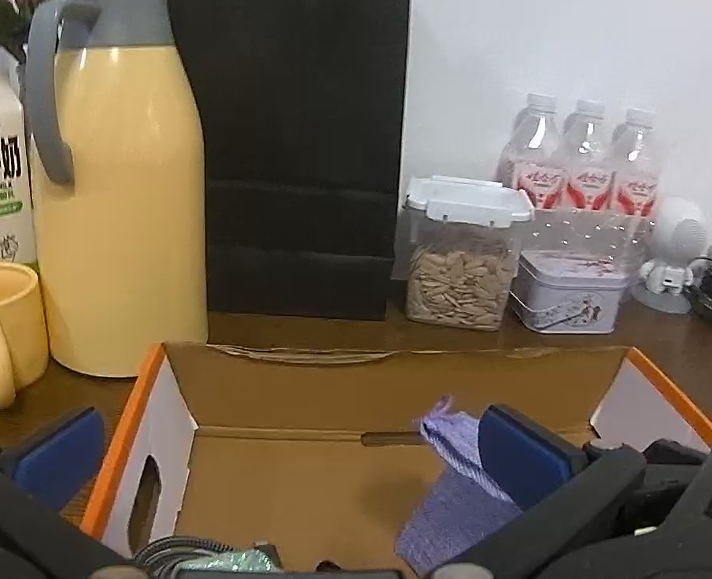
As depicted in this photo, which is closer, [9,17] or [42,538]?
[42,538]

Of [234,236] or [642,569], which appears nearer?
[642,569]

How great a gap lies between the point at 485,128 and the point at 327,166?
210 millimetres

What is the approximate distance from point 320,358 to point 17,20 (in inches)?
16.51

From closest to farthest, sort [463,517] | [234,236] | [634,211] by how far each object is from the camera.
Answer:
[463,517]
[234,236]
[634,211]

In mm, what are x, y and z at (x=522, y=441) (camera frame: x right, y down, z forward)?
(36, 33, 121)

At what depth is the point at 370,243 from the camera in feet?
1.80

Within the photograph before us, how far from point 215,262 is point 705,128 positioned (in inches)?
24.18

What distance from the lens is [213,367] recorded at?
35.9 centimetres

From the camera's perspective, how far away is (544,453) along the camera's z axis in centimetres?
11.2

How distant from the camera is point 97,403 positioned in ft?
1.30

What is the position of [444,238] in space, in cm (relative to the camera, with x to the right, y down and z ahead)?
(8.1, -4.6, 53.5)

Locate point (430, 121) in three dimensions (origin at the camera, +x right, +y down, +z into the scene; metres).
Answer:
(0.084, -0.181, 0.621)

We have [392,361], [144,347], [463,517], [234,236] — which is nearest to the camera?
[463,517]

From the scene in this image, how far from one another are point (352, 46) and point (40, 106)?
0.899ft

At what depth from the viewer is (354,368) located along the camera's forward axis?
370 mm

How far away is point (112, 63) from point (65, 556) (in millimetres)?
376

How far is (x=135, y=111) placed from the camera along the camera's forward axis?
1.217 ft

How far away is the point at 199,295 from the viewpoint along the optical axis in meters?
0.47

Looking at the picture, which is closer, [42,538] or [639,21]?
[42,538]

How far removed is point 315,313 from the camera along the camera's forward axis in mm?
570

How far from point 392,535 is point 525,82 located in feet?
1.64

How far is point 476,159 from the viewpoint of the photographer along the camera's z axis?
0.64m
